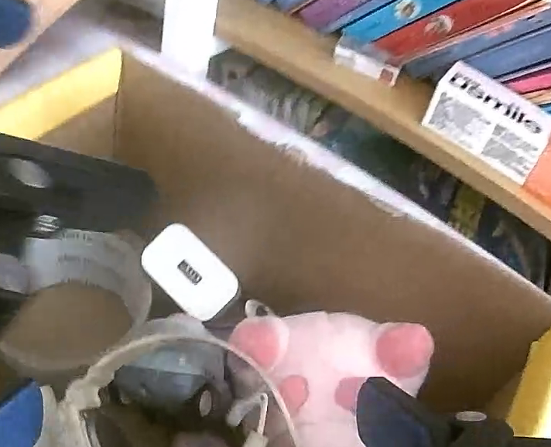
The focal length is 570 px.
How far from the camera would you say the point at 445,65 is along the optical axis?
0.44m

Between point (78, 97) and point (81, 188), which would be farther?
point (78, 97)

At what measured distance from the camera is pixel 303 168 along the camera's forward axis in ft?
0.78

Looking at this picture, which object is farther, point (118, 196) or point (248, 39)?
point (248, 39)

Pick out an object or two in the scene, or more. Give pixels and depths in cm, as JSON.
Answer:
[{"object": "white charger", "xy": [189, 275], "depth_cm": 25.5}, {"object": "pink plush toy", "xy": [325, 376], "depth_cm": 22.0}, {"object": "tape roll", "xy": [77, 306], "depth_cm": 28.8}, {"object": "cardboard box", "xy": [371, 229], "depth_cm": 23.4}]

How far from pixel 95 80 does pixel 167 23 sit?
9.08 inches

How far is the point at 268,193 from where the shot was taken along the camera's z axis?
0.25 metres

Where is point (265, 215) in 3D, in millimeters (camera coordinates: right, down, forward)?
(-5, -4, 260)

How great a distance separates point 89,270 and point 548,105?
0.35 meters

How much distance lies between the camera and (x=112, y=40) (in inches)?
19.22

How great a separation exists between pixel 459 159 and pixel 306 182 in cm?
20.3

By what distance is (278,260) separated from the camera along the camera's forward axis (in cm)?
27.0

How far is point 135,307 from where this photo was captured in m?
0.28

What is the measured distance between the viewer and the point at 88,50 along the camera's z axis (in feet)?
1.54

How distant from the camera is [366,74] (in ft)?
1.47

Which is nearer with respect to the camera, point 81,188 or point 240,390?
point 81,188

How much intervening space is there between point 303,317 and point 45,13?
1.058ft

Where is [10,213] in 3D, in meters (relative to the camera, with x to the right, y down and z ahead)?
(-0.043, -0.002, 0.087)
